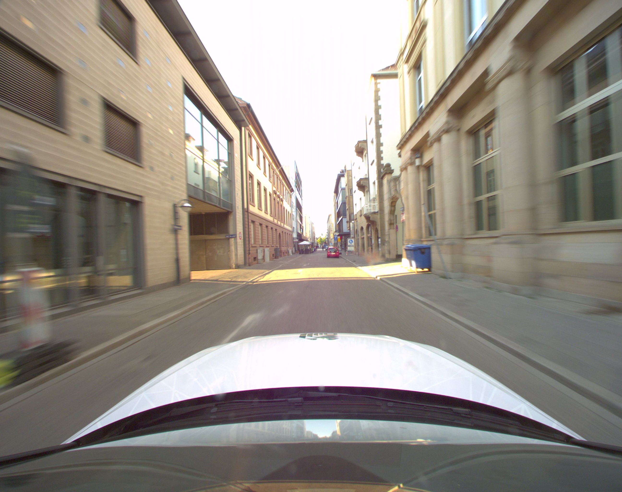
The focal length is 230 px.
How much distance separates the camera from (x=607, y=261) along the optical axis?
4355mm

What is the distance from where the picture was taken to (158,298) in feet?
24.6

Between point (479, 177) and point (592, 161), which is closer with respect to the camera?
point (592, 161)

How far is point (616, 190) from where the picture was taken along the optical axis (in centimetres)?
449

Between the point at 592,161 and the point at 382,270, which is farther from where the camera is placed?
the point at 382,270

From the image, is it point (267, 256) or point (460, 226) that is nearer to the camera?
point (460, 226)

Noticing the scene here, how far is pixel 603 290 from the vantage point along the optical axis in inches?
174

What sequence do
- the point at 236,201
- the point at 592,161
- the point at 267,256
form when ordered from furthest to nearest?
1. the point at 267,256
2. the point at 236,201
3. the point at 592,161

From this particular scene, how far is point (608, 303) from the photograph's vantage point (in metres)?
4.32

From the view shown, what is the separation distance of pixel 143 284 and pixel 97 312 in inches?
93.6

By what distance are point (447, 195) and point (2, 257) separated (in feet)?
40.9

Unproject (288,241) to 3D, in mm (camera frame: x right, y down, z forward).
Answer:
(-5091, -660, 43848)

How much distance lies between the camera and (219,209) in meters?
16.2

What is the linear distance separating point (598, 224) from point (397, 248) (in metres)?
14.4

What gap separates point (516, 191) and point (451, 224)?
122 inches

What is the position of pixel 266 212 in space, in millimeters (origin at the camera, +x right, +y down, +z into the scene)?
(-5615, -3580, 26540)

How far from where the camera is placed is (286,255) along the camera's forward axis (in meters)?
40.2

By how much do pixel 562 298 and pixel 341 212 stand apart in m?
51.1

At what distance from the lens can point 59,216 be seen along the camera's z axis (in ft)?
26.2

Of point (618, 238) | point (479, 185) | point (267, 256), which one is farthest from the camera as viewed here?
point (267, 256)

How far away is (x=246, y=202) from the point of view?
65.2 ft

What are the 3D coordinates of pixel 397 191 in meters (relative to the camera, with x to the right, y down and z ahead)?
(5.76, -3.67, 16.35)

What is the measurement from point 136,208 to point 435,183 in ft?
38.3
